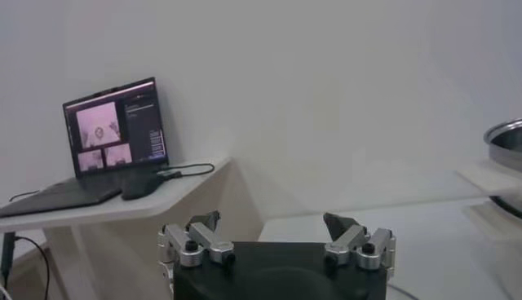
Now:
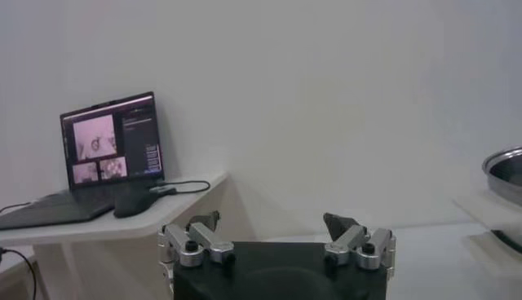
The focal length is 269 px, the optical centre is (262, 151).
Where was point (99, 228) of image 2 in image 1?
[108, 210]
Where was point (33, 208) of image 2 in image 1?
[41, 195]
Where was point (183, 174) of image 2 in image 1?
[188, 158]
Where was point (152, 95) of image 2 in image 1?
[153, 81]
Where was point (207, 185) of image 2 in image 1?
[211, 167]
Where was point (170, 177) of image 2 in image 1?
[175, 161]
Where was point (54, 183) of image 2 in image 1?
[60, 171]
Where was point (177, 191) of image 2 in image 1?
[182, 174]
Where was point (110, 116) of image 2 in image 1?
[113, 103]
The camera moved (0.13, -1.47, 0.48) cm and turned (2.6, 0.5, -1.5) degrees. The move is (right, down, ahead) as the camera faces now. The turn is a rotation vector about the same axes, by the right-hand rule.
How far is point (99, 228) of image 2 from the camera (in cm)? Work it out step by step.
Same point in image 1: (108, 210)
Lens distortion: small
With the camera's turn undone = (108, 210) rotated by (-2.6, -0.5, 1.5) degrees = (102, 219)
Disparity in y = 219 - 228 = -9 px, too small to triangulate
Depth by eye ≈ 46.8 cm
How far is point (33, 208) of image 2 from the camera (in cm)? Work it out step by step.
Same point in image 1: (41, 195)
Lens distortion: small
With the camera's turn undone = (41, 195) rotated by (-2.6, -0.5, 1.5) degrees = (34, 202)
Disparity in y = 202 - 208 = -6 px, too small to triangulate
Depth by eye ≈ 70.5 cm
